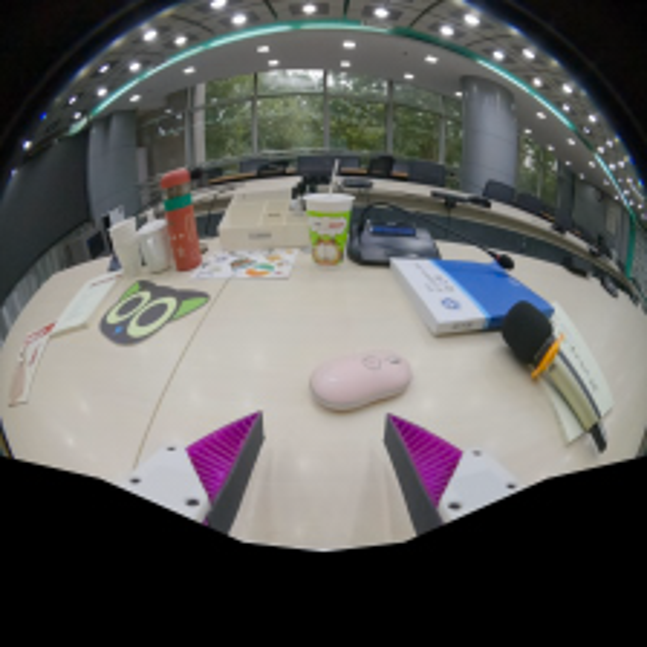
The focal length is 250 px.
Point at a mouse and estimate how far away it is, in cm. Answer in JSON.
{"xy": [356, 379], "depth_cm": 22.8}
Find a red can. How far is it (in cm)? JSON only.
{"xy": [177, 186], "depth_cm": 37.6}
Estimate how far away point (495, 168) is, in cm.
249.1
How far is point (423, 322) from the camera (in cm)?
34.6
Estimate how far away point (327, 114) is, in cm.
356.8
